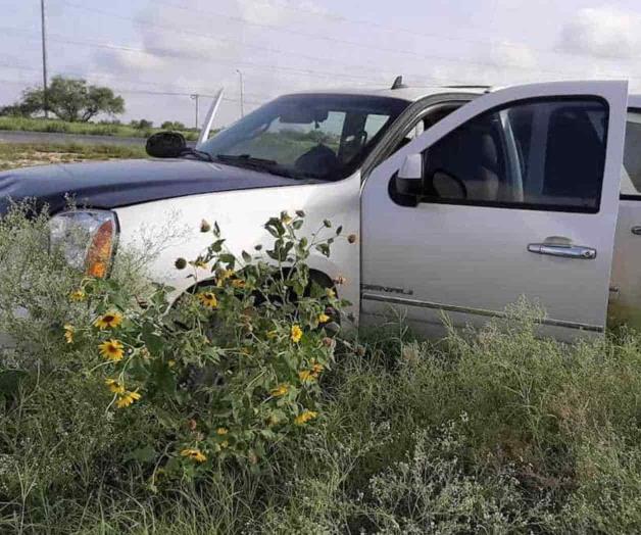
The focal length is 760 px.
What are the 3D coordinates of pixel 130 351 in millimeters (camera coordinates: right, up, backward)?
(-665, -294, -2643)

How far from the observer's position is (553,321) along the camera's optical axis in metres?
3.92

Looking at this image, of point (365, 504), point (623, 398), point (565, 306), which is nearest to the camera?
point (365, 504)

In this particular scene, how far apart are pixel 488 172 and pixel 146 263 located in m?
1.93

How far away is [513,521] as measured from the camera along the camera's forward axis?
8.14 ft

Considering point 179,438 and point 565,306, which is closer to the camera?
point 179,438

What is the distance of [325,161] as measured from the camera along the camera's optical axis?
430cm

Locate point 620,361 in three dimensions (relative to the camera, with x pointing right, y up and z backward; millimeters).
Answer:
(1383, -436, -3490)

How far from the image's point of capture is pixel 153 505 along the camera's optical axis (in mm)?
2631

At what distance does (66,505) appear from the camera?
8.64 ft

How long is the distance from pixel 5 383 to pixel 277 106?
2.80 meters

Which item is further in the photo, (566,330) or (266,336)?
(566,330)

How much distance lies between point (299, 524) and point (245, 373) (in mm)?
574

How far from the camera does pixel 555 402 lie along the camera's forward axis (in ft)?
9.79

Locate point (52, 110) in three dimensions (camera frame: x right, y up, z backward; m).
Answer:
(-22.81, 13.34, -64.38)

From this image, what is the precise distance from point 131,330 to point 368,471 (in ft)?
3.43

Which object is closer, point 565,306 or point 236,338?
point 236,338

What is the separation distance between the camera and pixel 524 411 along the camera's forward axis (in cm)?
309

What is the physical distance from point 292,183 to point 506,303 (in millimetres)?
1288

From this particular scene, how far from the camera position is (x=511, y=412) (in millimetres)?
3109

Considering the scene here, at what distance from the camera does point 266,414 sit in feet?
8.76

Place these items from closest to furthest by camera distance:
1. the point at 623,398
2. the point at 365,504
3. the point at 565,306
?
the point at 365,504 → the point at 623,398 → the point at 565,306

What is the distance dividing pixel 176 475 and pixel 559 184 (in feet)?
8.08
